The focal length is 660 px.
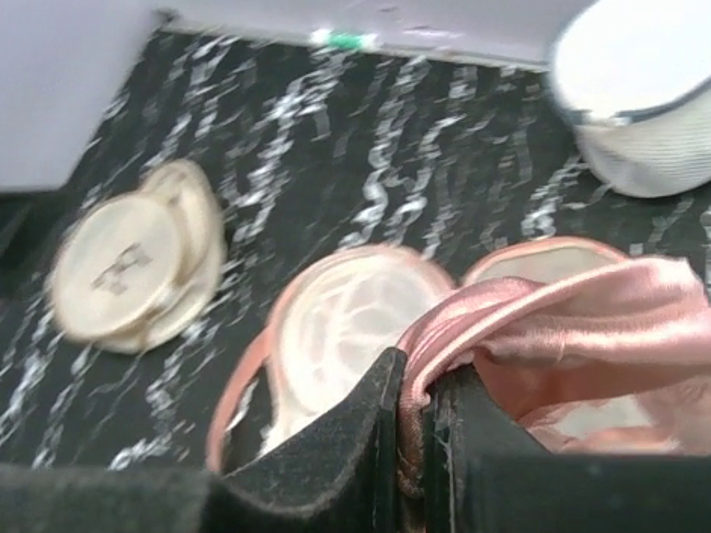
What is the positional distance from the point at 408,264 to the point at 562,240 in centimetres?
14.0

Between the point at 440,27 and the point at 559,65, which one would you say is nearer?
the point at 559,65

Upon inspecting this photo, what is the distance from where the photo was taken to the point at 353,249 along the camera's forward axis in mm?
648

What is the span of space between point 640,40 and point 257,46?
1.557 feet

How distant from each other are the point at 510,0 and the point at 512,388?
0.584 metres

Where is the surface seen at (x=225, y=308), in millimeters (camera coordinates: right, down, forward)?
(-125, 42, 672)

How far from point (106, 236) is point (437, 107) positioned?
0.372 meters

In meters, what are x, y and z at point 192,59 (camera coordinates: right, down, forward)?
(-0.195, -0.253, 0.846)

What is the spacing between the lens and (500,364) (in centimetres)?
13.6

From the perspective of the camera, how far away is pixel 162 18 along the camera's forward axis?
0.909 metres

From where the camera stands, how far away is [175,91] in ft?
2.732

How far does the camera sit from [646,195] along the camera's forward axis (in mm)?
547

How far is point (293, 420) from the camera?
0.577 metres

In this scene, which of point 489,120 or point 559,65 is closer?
point 559,65

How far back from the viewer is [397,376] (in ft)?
0.404

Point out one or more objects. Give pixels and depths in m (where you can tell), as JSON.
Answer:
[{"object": "white cylindrical mesh bag", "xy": [660, 59]}, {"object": "glossy pale pink satin bra", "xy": [600, 322], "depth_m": 0.150}]

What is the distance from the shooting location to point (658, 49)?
0.481 m

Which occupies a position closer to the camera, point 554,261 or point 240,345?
point 554,261
